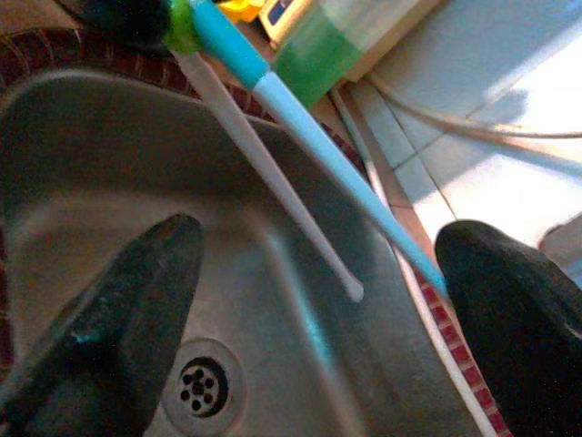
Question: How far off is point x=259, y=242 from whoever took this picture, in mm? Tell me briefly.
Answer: Maybe 441 millimeters.

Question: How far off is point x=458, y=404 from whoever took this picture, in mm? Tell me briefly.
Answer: Maybe 309 millimeters.

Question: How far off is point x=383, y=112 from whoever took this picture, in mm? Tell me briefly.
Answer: Maybe 478 millimeters.

